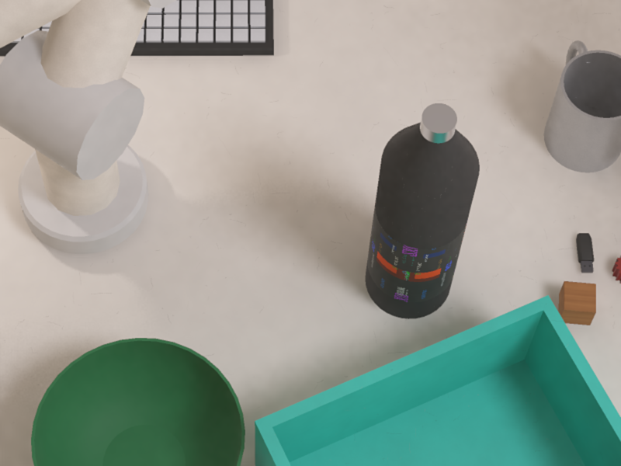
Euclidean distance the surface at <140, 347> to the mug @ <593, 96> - 0.57 m
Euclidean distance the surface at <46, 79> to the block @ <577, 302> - 0.56 m
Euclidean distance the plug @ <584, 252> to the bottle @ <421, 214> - 0.29 m
